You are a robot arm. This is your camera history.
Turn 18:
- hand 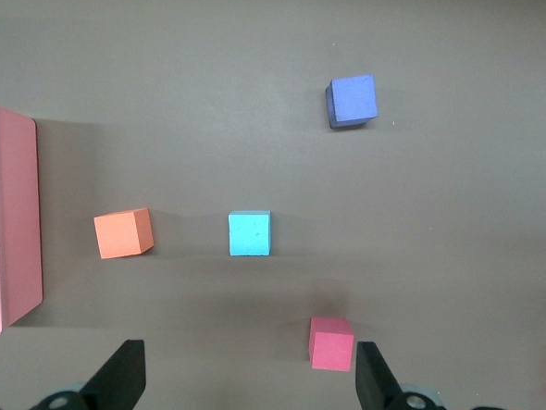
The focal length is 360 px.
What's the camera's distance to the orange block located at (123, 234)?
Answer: about 52.2 cm
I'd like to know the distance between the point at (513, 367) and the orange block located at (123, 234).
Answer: about 67.7 cm
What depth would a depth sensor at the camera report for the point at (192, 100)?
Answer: about 56.1 cm
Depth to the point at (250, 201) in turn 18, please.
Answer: about 57.6 cm
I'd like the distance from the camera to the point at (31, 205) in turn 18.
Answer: about 55.8 cm
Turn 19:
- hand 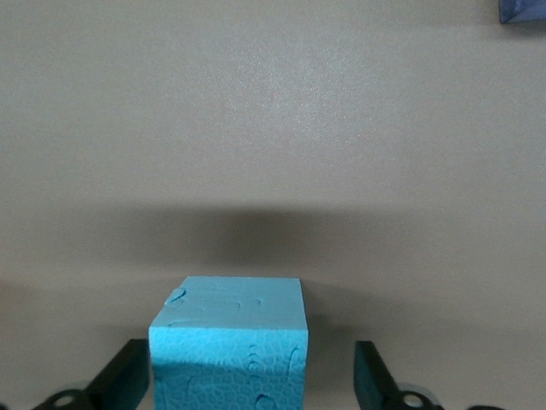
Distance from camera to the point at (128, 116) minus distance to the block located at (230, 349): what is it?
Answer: about 4.6 cm
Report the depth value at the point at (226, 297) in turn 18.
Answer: about 59.2 cm
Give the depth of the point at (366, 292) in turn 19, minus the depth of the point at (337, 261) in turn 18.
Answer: -39.5 cm
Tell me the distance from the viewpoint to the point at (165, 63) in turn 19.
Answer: about 17.4 cm
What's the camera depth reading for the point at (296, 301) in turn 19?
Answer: about 15.9 cm
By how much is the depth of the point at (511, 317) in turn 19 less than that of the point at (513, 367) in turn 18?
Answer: 40.8 cm
